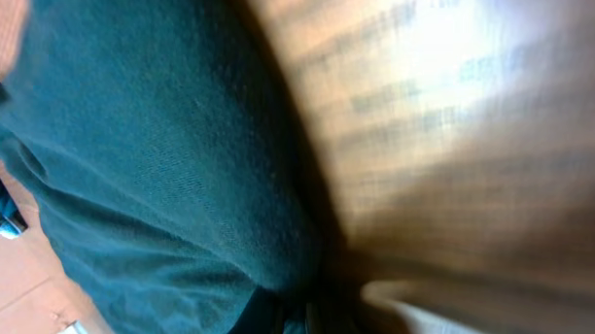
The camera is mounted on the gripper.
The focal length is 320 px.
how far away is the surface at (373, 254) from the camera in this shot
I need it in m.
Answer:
The depth is 0.083 m.
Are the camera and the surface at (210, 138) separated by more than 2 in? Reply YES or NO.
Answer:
YES
